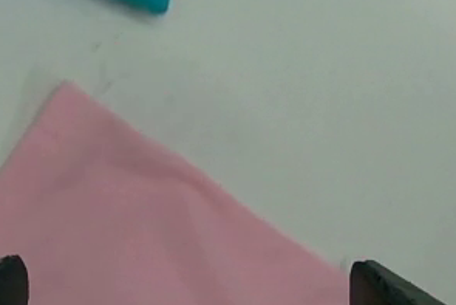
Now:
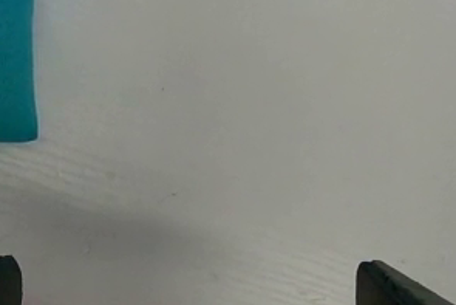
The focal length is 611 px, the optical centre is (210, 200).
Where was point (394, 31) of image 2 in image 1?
[382, 51]
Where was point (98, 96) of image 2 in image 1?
[199, 16]
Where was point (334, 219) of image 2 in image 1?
[324, 151]
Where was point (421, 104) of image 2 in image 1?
[392, 103]
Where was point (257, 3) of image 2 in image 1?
[301, 1]
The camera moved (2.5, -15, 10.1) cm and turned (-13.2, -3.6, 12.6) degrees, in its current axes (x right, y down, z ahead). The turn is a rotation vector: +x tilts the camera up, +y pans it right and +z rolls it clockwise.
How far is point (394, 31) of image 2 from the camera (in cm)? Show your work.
In image 1: (382, 51)
Lens distortion: small
Without the rotation = (382, 51) rotated by (13.2, 3.6, -12.6) degrees = (385, -158)
Shift in y = -158 - 31 = -189 px
Pixels from centre = -158 - 200 = -358 px
Depth = (focal length × move down - pixels from centre × move ahead) / shift = (611 × (-15) - (-358) × 10.1) / (-189) = (-9165 - (-3615.8)) / (-189) = -5549.2 / (-189) = 29.4 cm
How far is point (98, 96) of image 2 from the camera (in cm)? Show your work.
In image 1: (199, 16)
Lens distortion: small
Without the rotation = (199, 16) rotated by (13.2, 3.6, -12.6) degrees = (178, -147)
Shift in y = -147 - 96 = -243 px
Pixels from centre = -147 - 200 = -347 px
Depth = (focal length × move down - pixels from centre × move ahead) / shift = (611 × (-15) - (-347) × 10.1) / (-243) = (-9165 - (-3504.7)) / (-243) = -5660.3 / (-243) = 23.3 cm
